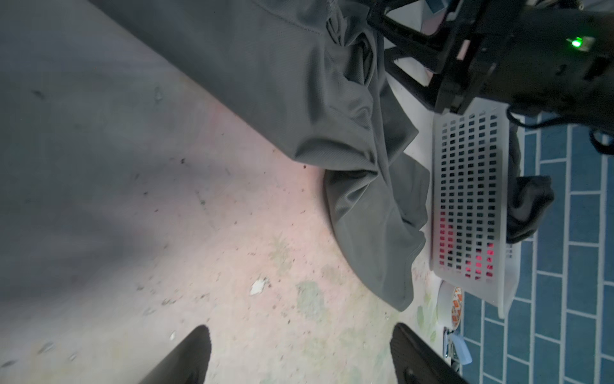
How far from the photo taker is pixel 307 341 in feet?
0.692

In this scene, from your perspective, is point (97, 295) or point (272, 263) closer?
point (97, 295)

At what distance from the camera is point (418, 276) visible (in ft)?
1.273

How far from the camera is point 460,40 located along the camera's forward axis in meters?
0.144

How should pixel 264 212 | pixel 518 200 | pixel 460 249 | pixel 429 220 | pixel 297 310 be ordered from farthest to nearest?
pixel 429 220
pixel 460 249
pixel 518 200
pixel 297 310
pixel 264 212

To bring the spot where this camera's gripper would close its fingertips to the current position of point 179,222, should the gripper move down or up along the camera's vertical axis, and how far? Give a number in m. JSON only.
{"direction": "up", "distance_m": 0.043}

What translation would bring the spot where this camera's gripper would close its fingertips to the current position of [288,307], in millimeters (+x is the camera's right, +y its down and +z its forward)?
(-9, 33, 101)

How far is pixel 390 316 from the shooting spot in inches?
12.69

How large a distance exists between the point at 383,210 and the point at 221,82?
0.682ft

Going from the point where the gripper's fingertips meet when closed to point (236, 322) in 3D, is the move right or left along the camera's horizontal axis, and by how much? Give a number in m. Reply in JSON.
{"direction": "left", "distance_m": 0.046}

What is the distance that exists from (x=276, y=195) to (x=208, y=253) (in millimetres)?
68

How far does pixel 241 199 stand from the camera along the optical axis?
0.532ft

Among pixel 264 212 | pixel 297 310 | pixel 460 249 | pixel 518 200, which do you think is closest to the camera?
pixel 264 212

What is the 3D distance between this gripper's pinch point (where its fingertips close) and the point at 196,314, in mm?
85

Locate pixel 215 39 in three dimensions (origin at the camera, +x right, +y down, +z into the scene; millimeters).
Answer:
(-57, -107, 144)

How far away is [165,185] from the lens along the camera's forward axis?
130mm

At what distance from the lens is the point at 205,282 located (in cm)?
14.7

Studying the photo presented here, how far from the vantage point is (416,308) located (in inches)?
15.22

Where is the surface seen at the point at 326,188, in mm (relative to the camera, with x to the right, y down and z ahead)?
(26, -18, 210)

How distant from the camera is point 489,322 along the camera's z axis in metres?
0.534

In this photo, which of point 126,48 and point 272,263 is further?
point 272,263

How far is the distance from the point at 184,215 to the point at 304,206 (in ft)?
0.335

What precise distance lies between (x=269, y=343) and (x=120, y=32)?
218 mm

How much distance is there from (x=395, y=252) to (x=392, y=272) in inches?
1.09

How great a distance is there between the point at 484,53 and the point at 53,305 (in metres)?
0.280

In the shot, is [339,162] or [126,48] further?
[339,162]

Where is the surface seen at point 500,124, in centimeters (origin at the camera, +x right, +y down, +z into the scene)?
(30.1, -11.7, 32.0)
